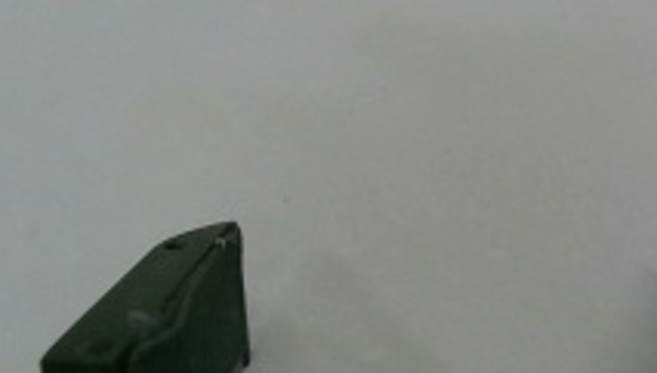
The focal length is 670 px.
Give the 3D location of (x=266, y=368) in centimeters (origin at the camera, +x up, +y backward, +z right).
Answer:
(-3.0, -11.0, -1.0)

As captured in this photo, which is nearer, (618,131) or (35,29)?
(618,131)

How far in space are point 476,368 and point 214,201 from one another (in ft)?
0.184

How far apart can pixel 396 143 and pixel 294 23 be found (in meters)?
0.038

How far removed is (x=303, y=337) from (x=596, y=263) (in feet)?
0.172

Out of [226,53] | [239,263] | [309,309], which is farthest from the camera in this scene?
[226,53]

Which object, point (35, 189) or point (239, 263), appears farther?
point (35, 189)

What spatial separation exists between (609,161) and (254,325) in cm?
7.2

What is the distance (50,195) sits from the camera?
5.18 inches

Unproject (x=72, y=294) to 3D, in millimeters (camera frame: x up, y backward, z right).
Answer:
(-19, -121, -43)

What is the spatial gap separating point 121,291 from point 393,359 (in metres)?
0.049

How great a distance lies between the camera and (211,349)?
8.2 cm

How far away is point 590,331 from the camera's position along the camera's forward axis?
0.107 m

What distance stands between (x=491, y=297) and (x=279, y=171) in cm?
4.6

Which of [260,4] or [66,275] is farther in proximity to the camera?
[260,4]

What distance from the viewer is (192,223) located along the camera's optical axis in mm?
126

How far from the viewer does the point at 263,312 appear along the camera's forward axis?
11.5 centimetres

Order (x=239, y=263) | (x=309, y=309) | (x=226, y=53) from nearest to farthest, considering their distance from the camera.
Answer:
(x=239, y=263), (x=309, y=309), (x=226, y=53)

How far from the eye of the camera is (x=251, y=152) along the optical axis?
5.19 inches

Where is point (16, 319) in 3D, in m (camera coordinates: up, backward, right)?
(-0.022, -0.119, -0.051)

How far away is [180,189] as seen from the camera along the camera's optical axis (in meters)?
0.129

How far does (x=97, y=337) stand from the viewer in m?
0.067

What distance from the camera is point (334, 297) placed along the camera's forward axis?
0.115 m
